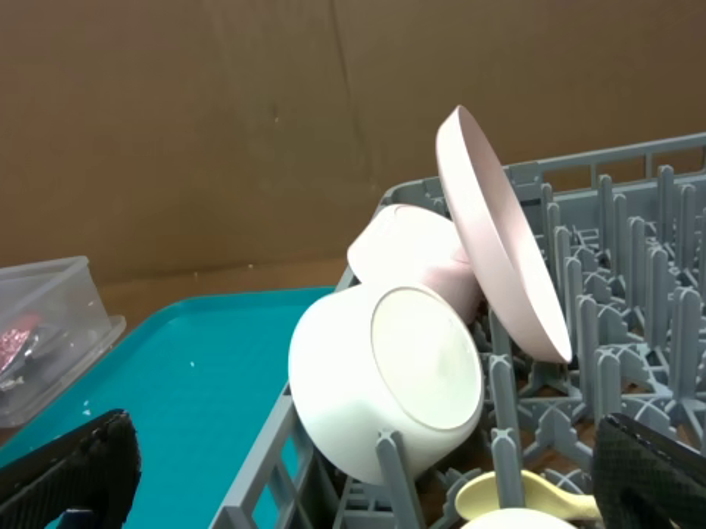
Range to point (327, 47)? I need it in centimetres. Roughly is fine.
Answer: 54 cm
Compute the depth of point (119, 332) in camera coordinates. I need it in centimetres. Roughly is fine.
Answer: 61 cm
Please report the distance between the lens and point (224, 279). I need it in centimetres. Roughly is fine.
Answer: 69 cm
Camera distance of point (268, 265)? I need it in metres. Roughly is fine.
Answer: 0.70 m
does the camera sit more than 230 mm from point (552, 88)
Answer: Yes
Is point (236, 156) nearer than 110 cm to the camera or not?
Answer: Yes
